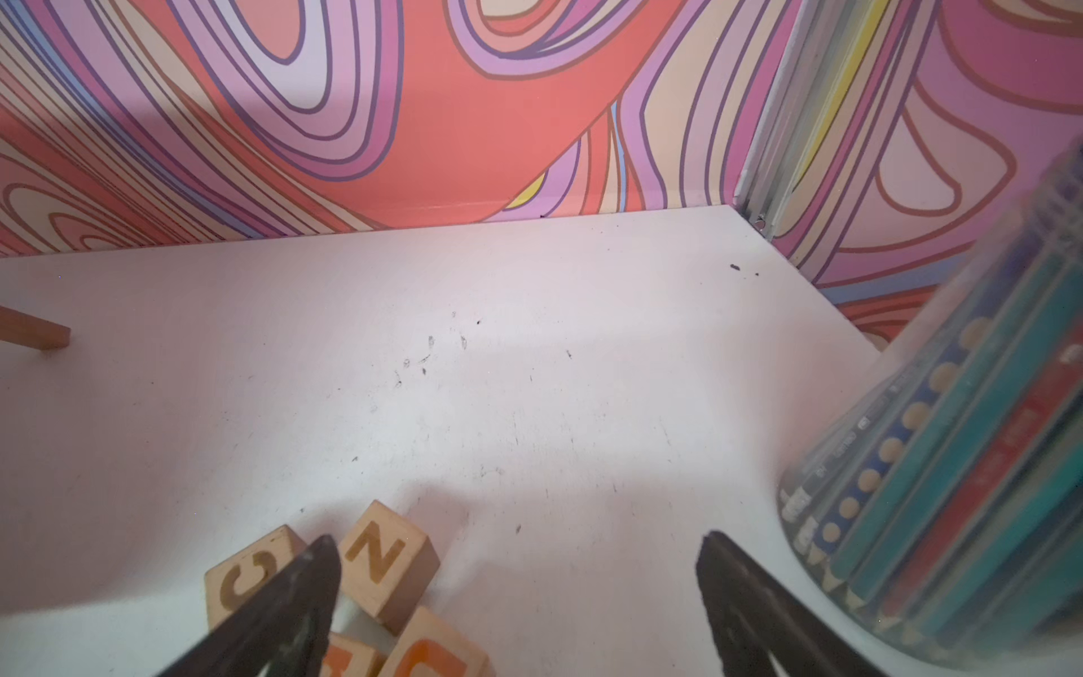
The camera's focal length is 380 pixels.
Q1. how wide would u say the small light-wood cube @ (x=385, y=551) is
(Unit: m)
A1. 0.038 metres

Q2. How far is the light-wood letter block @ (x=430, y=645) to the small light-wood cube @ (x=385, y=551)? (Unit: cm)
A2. 3.6 centimetres

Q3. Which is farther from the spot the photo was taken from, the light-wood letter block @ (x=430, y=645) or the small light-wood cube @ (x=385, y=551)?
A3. the small light-wood cube

